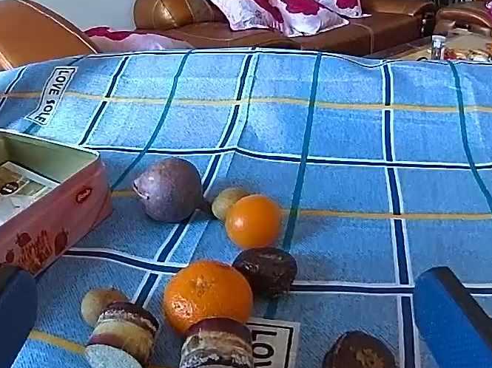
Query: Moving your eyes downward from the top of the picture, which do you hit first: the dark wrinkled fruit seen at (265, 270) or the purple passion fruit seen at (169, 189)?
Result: The purple passion fruit
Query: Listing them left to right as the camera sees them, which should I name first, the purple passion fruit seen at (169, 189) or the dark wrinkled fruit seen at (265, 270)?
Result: The purple passion fruit
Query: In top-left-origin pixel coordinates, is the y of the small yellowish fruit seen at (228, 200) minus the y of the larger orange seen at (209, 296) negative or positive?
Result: Negative
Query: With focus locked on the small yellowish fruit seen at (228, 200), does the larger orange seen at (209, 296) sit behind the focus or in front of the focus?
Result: In front of the focus
